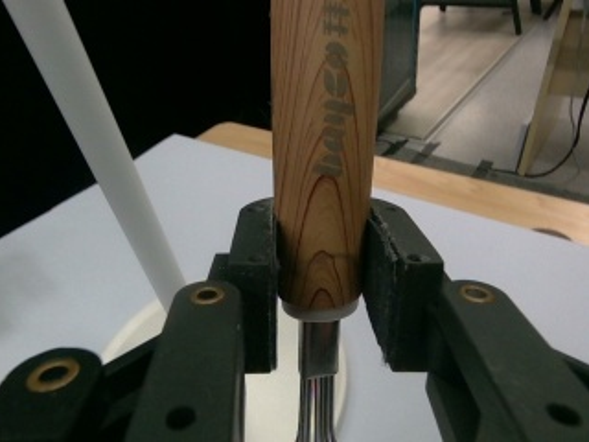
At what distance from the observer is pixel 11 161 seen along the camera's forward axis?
1067 mm

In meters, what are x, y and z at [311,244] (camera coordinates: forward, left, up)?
(0.090, -0.004, -0.005)

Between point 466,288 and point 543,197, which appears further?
point 543,197

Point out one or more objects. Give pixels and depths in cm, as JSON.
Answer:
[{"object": "wooden handle", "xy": [326, 139], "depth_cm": 8.4}]

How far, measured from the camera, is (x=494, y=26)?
3.080m

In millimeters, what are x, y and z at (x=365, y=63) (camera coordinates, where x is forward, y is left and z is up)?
(82, -15, 33)

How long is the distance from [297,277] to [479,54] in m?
3.092

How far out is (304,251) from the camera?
0.091m

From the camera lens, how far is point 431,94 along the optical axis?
2.303m

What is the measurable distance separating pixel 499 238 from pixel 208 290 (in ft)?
1.253

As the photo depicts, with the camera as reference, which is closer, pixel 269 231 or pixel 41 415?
pixel 41 415

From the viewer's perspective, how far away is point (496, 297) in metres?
0.071

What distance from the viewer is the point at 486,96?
218.7cm

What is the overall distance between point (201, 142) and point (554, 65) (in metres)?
1.269

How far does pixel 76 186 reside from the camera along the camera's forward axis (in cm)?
123.1

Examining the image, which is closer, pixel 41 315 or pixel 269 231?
pixel 269 231

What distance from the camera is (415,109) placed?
7.219 feet

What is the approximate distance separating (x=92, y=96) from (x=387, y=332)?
0.560 ft
